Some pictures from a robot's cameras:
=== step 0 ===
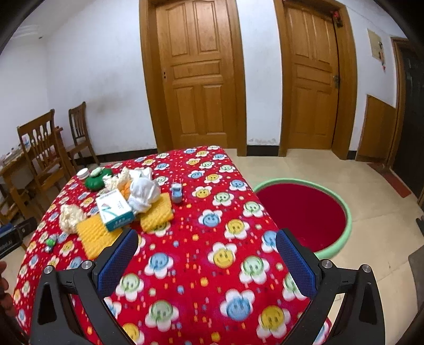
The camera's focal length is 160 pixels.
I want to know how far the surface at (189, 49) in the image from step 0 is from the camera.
about 1.29 m

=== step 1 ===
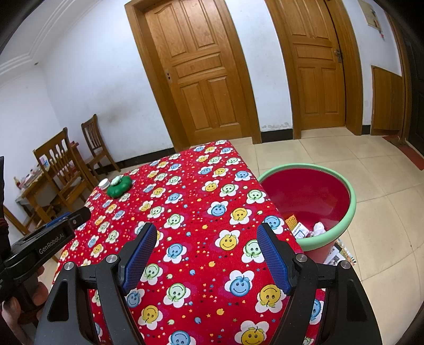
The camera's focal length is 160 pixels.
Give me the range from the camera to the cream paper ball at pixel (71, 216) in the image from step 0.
about 0.23 m

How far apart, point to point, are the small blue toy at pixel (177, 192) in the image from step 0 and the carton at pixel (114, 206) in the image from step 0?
about 0.12 m

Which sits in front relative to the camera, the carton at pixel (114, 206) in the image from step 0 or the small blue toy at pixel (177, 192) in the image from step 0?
the carton

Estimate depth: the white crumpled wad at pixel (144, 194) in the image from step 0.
about 0.25 m

